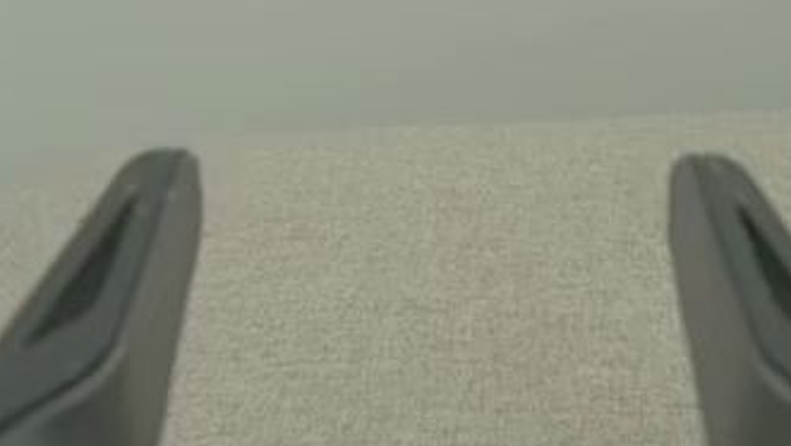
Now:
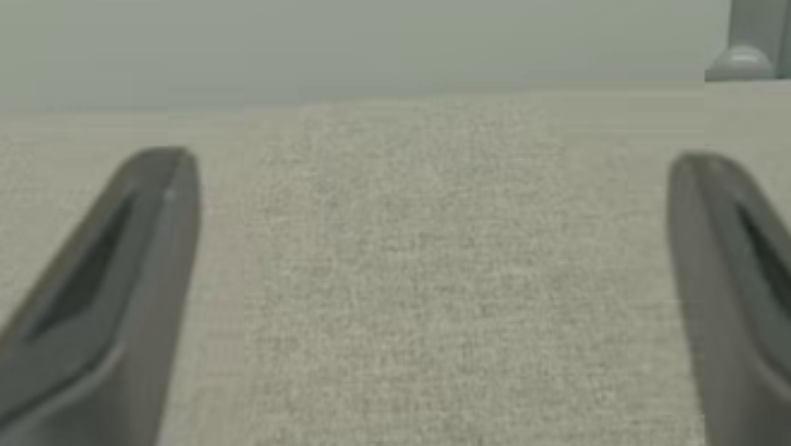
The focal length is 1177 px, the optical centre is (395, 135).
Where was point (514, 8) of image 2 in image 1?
[744, 33]
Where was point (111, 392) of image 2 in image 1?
on the gripper
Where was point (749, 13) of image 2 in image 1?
out of view
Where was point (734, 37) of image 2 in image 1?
out of view
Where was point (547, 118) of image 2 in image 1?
out of view
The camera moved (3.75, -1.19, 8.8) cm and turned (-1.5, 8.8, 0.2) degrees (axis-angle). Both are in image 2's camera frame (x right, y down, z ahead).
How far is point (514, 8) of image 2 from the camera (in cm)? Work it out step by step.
Match in image 1: (744, 33)
Lens distortion: small
Without the rotation = (744, 33) rotated by (1.5, -8.8, -0.2) degrees = (555, 5)
Shift in x = 555 − 514 = 41 px
Pixels from centre = 555 − 395 = 160 px
Depth = (focal length × move right − pixels from centre × move ahead) / shift = (1177 × 3.75 − 160 × 8.8) / 41 = (4413.75 − 1408) / 41 = 3005.75 / 41 = 73.3 cm
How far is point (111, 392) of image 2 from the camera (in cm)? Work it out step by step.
Match in image 1: it moves with the camera, so can't triangulate
Estimated depth ≈ 8.0 cm
